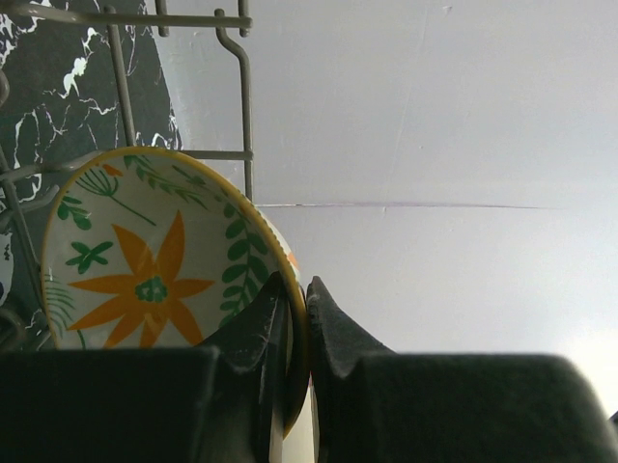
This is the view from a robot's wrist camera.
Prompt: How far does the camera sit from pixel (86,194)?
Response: 148 millimeters

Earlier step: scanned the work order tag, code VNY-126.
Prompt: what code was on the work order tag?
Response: The work order tag code was VNY-126.

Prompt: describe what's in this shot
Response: A dark gripper is at the rim of a white bowl with an orange flower and green leaves, next to a wire rack on a dark marbled surface with a pale wall alongside.

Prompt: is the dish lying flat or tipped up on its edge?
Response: It's tipped up on its edge.

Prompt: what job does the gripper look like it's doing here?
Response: It seems to be putting a flower-patterned bowl into a wire rack or taking it out.

